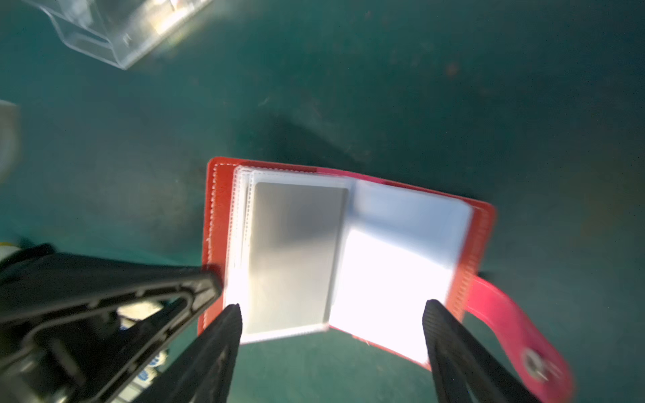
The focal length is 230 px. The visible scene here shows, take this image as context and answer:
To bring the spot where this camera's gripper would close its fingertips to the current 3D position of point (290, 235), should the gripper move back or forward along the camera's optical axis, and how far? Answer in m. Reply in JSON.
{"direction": "forward", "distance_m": 0.029}

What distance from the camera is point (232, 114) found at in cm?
15.7

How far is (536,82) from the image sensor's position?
0.367 feet

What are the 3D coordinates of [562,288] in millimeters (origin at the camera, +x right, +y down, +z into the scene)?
(131, 49, 123)

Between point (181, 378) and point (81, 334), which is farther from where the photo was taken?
point (81, 334)

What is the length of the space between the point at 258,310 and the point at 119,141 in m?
0.178

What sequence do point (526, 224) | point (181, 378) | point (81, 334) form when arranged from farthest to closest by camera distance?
point (526, 224) → point (81, 334) → point (181, 378)

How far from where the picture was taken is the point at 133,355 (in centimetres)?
10.3

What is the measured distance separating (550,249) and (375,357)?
122 mm

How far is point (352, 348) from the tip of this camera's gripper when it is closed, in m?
0.088

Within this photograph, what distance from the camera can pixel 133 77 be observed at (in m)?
0.174

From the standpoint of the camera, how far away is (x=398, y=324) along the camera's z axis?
143 millimetres

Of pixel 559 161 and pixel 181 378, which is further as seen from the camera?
pixel 559 161

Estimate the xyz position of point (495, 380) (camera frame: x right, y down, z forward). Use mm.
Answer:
(49, 50, 64)

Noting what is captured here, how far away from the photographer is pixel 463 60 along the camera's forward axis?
118 millimetres

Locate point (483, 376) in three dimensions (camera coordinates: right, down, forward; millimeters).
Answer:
(48, 51, 66)

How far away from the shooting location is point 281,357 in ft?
0.591

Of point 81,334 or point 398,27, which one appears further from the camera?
point 398,27

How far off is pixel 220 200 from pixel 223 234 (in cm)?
1.7

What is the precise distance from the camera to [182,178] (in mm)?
177

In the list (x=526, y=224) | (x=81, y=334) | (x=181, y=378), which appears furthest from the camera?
(x=526, y=224)

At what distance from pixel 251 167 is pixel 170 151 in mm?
106

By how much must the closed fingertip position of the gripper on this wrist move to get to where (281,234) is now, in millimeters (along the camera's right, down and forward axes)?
(-27, -30, 27)

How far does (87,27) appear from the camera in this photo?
17.6cm

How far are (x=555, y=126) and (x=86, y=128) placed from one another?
1.088 feet

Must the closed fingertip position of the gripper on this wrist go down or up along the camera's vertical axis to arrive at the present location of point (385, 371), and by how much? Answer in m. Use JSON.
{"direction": "down", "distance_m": 0.066}

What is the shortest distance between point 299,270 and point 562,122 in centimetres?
15.3
